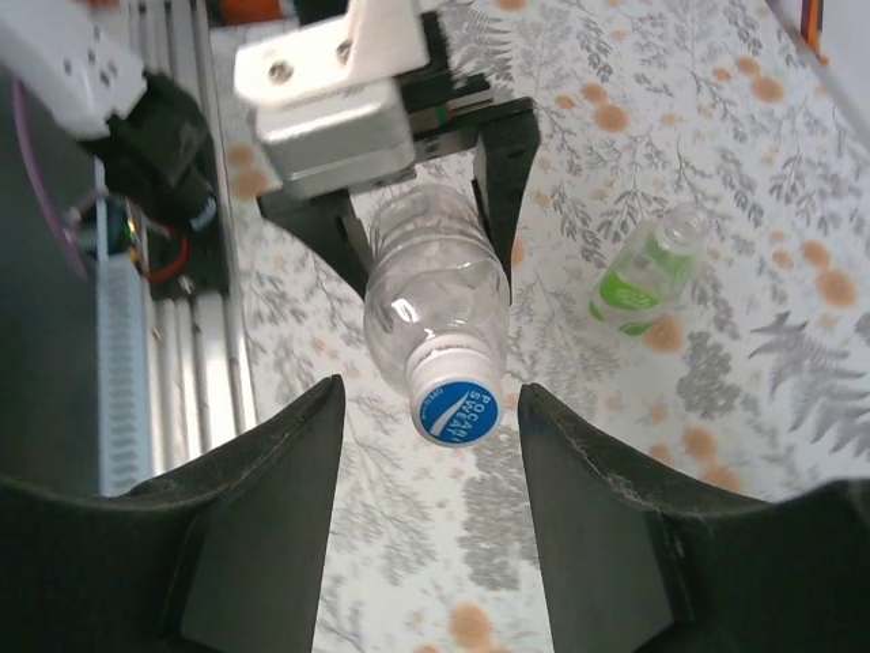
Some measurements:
### If a scanner moves across this frame left to right, which of the white cap at (456, 406) or the green bottle at (639, 279) gets scanned earlier?
the white cap

### Trimming a strip off just one side edge, which side, right or left, would you crop to cut out the green bottle at (639, 279) but keep the white cap at (456, 406)?
right

### With +z pointing forward from the camera, does the white cap at (456, 406) have the lesser z coordinate compared with the green bottle at (639, 279)?
yes

